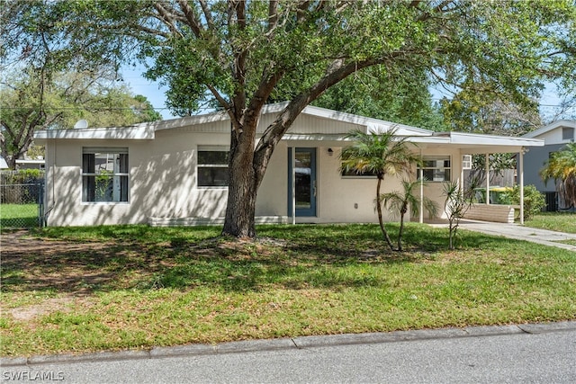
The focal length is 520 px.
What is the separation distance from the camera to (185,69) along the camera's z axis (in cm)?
845

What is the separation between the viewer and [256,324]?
583 centimetres

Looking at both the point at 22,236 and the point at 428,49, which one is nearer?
the point at 428,49

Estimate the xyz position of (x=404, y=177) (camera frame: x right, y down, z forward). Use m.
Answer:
(3.83, -0.47, 17.00)

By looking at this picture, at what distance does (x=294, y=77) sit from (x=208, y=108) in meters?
1.92

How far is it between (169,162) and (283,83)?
5.26m

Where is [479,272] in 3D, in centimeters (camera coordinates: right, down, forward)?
(318, 133, 861)

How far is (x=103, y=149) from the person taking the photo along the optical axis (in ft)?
48.8

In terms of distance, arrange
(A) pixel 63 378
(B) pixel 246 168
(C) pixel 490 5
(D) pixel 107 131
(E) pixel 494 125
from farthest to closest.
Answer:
1. (E) pixel 494 125
2. (D) pixel 107 131
3. (B) pixel 246 168
4. (C) pixel 490 5
5. (A) pixel 63 378

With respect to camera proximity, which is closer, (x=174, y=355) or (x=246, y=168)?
(x=174, y=355)

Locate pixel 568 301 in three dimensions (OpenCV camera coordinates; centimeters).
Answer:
(376, 147, 695)

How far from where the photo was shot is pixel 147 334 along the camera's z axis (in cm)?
546

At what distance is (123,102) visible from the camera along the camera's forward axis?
116 feet

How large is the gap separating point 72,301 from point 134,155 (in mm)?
8966

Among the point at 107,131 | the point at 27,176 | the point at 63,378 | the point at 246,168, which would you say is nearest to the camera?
the point at 63,378

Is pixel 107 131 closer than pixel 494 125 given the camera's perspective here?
Yes

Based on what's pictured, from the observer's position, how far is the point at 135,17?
364 inches

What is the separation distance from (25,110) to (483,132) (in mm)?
28058

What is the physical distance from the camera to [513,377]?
454 centimetres

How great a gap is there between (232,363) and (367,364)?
1270 mm

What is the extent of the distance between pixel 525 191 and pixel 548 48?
10.6 metres

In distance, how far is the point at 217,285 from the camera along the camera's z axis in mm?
7469

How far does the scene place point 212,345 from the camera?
17.4ft
